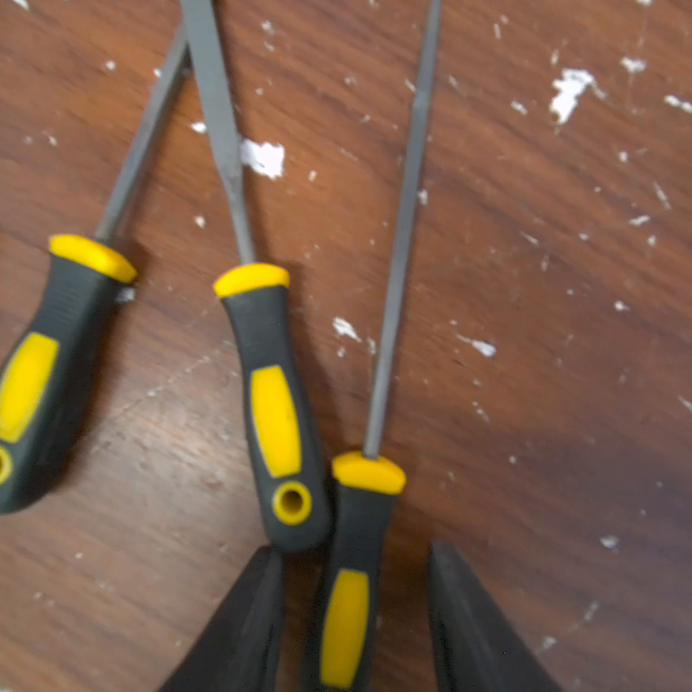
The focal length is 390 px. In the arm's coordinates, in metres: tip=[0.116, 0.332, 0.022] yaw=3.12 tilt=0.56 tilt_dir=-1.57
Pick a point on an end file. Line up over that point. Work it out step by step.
End file: at (364, 515)
Going straight down, the gripper lands at: (340, 568)
Offset right in the picture ≈ 0.006 m
Offset up in the picture ≈ 0.013 m
Picture right, in the arm's axes = (cos(yaw), sin(yaw)) = (cos(3.12), sin(3.12)) = (-1.000, 0.022)
Picture up, in the arm's axes = (-sin(yaw), cos(yaw)) = (-0.022, -1.000)
Move = offset right × picture right + offset up × picture up = 0.006 × (-1.000, 0.022) + 0.013 × (-0.022, -1.000) = (-0.006, -0.013) m
New position = tip + move = (0.116, 0.332) + (-0.006, -0.013) = (0.110, 0.319) m
Distance to move = √((-0.006)² + (-0.013)²) = 0.014 m
Lined up before the move (within 0.02 m)? 0.014 < 0.02, so yes
